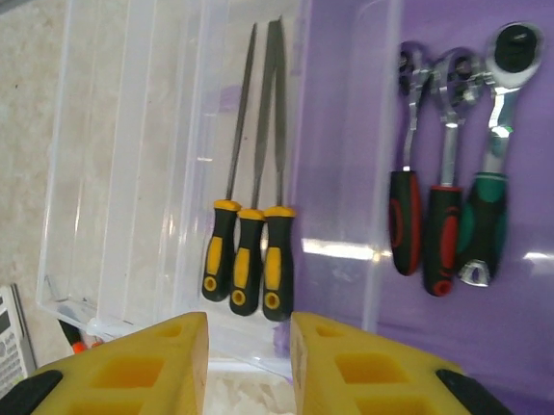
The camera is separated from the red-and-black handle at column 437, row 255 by 8.9 inches.
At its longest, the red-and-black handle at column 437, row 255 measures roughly 2.6 inches.
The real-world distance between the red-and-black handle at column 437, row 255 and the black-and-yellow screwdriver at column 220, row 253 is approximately 5.1 inches.
